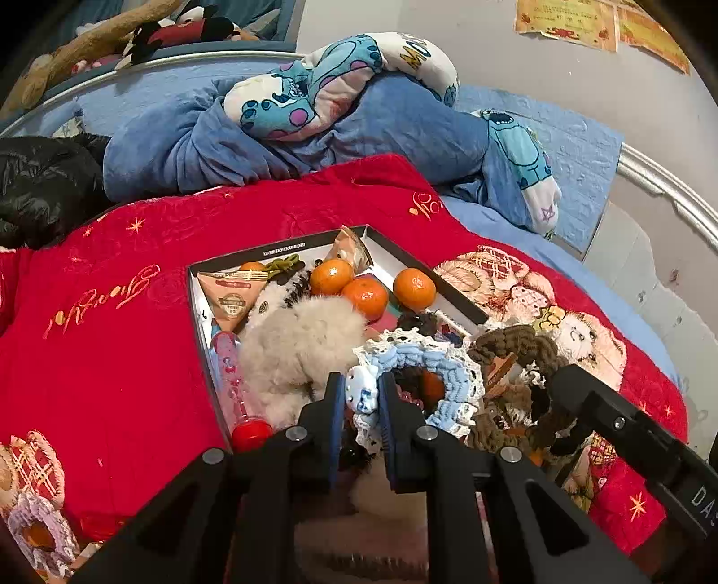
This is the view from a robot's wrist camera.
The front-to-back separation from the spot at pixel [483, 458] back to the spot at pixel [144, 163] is 30.1 centimeters.
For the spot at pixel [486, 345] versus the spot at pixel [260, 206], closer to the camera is the spot at pixel [486, 345].
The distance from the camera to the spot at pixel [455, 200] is 56.0 centimeters.
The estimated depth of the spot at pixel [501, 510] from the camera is 5.0 centimeters.
